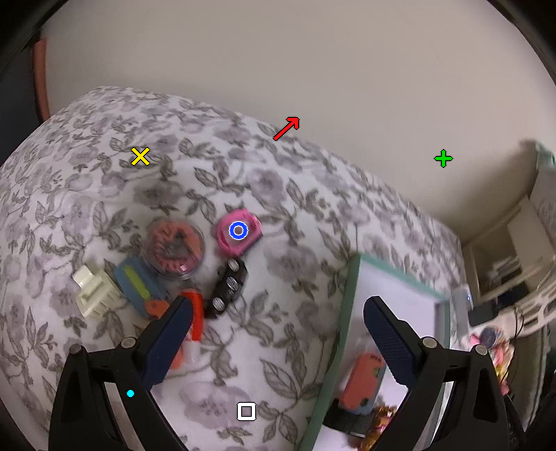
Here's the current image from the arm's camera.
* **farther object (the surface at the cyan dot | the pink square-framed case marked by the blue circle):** pink square-framed case marked by the blue circle
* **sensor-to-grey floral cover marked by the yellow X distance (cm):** 29.0
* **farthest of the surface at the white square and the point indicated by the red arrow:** point indicated by the red arrow
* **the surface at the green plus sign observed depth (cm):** 36.4
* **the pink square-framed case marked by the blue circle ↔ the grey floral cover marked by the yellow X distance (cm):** 22.4
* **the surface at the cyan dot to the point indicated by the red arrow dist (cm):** 49.6
